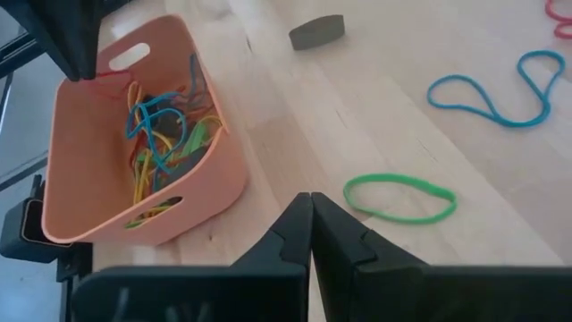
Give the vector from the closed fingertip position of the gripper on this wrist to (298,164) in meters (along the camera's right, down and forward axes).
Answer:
(0.002, -0.015, 0.140)

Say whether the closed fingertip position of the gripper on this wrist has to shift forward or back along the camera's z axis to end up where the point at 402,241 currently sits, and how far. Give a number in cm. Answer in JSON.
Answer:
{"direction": "forward", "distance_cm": 8.5}

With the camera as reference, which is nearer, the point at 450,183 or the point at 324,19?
the point at 450,183

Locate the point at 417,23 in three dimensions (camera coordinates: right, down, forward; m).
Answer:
(0.131, -0.133, 0.282)

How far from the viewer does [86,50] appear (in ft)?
0.699

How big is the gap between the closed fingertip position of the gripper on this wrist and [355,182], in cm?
12.4

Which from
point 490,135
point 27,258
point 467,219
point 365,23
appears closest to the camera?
point 467,219

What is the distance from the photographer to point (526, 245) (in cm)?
17.2

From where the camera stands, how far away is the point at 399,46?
0.276 m

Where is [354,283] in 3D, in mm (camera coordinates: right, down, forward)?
(16, 28, 64)

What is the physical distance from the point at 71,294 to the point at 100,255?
0.128ft

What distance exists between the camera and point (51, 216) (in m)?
0.203

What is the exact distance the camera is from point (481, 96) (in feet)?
0.742

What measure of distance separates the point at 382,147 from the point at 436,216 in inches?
2.61

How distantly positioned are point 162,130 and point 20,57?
18.75 inches

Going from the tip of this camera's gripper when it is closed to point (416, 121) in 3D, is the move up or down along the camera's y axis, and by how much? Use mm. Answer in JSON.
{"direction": "up", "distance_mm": 50}

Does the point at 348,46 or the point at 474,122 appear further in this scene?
the point at 348,46

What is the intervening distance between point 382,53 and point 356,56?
0.080ft

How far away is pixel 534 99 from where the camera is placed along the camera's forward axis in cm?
21.1

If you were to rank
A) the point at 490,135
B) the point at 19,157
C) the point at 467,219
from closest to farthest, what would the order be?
1. the point at 467,219
2. the point at 490,135
3. the point at 19,157

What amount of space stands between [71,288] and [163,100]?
192 mm

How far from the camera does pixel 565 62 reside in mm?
217

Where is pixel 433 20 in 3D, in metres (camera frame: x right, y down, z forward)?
(0.144, -0.135, 0.278)

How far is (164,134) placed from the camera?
0.870 ft

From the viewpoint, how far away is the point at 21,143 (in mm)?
1934

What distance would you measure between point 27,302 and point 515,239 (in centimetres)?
40.5

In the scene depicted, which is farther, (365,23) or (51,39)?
(365,23)
